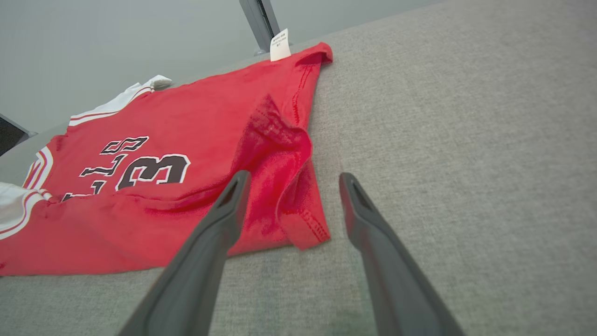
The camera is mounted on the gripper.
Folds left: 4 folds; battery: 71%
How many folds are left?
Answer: There are 4 folds left.
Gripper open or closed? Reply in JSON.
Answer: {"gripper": "open"}
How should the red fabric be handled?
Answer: Pinch an edge and lift gently.
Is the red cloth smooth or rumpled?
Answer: The red cloth is partly rumpled, with a fold sticking up.
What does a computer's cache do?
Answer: It keeps frequently used data close at hand so it can be accessed faster.
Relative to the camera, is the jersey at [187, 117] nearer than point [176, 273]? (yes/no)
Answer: no
